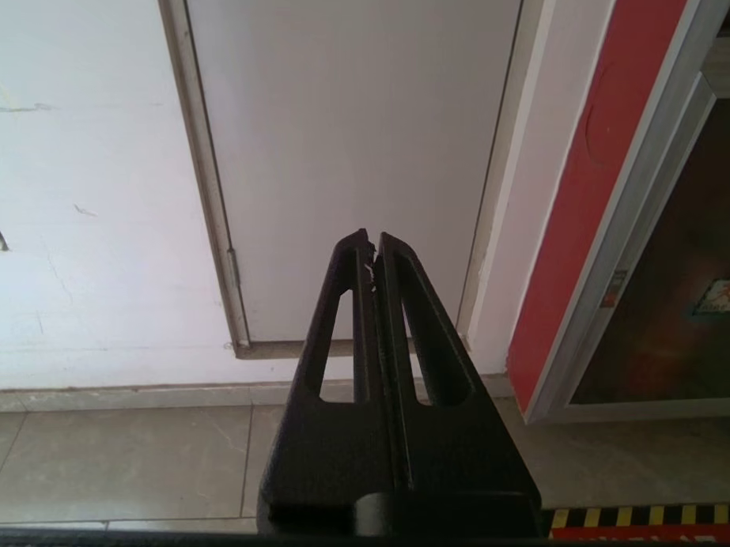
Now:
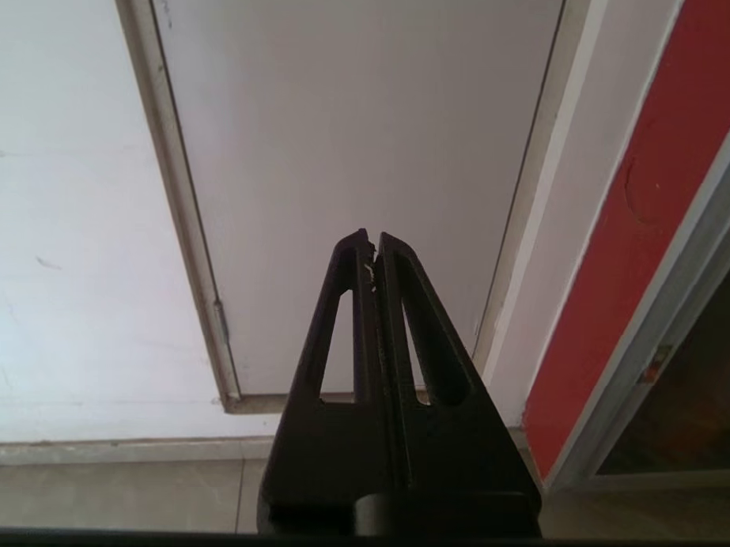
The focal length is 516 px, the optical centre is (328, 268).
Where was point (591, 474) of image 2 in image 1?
[565, 404]
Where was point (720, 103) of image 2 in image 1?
[651, 53]
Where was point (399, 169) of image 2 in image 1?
[391, 123]
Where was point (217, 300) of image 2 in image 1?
[230, 248]
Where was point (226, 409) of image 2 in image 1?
[237, 355]
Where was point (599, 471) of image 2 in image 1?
[572, 400]
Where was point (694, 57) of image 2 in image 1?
[633, 17]
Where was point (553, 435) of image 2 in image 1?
[531, 369]
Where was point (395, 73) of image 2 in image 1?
[386, 37]
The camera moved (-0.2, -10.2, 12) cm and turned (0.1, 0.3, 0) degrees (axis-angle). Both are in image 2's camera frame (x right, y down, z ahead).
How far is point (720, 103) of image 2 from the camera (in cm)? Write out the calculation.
Same point in image 1: (651, 53)
Lens distortion: small
Corrected for the turn = (651, 53) rotated by (-0.1, -0.3, 0) degrees = (647, 55)
Shift in x = 647 - 720 = -73 px
Pixels from centre = 647 - 328 = 319 px
Depth = (focal length * move right - pixels from centre * move ahead) / shift = (516 * (-0.2) - 319 * 12) / (-73) = (-103.2 - 3828) / (-73) = -3931.2 / (-73) = 53.9 cm
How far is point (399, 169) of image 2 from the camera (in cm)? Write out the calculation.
Same point in image 1: (391, 123)
Lens distortion: small
Corrected for the turn = (391, 123) rotated by (-0.1, -0.3, 0) degrees = (388, 124)
Shift in y = 124 - 169 = -45 px
Pixels from centre = 124 - 268 = -144 px
Depth = (focal length * move down - pixels from centre * move ahead) / shift = (516 * (-10.2) - (-144) * 12) / (-45) = (-5263.2 - (-1728)) / (-45) = -3535.2 / (-45) = 78.6 cm
